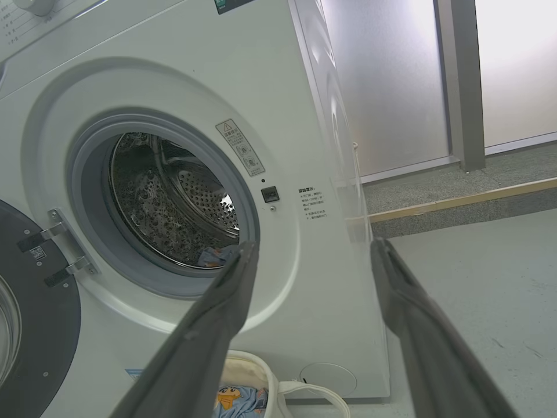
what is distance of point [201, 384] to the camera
about 0.066 m

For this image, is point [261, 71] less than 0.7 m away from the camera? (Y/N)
Y

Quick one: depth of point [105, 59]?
about 0.381 m

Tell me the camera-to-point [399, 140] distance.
about 1.115 m

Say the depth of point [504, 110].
about 1.014 m

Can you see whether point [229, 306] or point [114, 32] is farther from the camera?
point [114, 32]

